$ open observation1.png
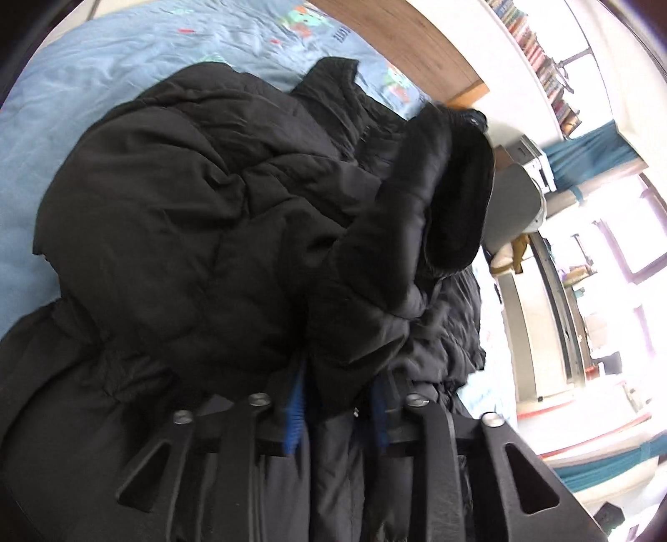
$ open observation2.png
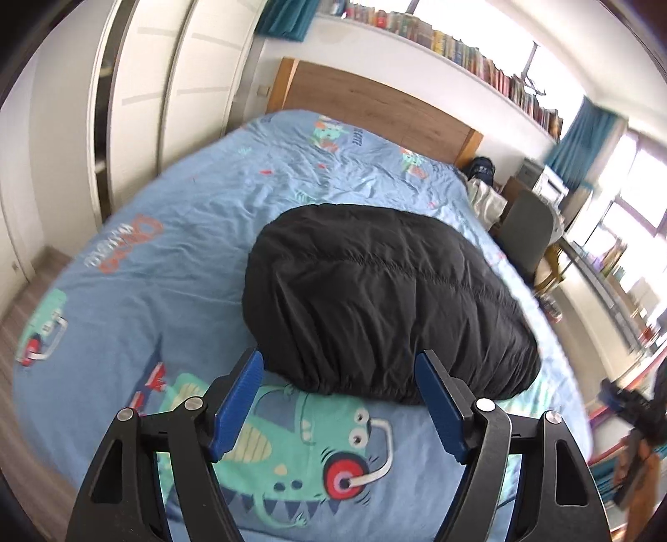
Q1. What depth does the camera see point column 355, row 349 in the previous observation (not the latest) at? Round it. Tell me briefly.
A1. Depth: 8 cm.

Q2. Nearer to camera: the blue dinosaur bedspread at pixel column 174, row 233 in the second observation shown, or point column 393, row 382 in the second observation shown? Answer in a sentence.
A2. That would be point column 393, row 382 in the second observation shown.

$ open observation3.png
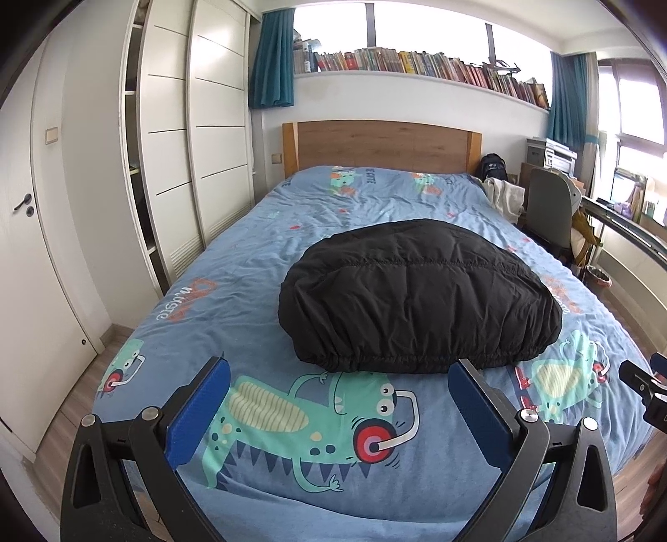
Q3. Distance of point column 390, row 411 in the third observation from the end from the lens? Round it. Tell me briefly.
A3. About 7 cm from the camera.

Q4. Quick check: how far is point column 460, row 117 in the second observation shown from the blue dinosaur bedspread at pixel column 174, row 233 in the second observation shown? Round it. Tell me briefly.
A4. About 195 cm, straight-line.

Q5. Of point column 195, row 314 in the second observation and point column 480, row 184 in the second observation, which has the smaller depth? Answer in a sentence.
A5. It looks like point column 195, row 314 in the second observation is nearer.

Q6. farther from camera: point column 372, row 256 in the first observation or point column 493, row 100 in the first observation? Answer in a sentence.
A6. I think point column 493, row 100 in the first observation.

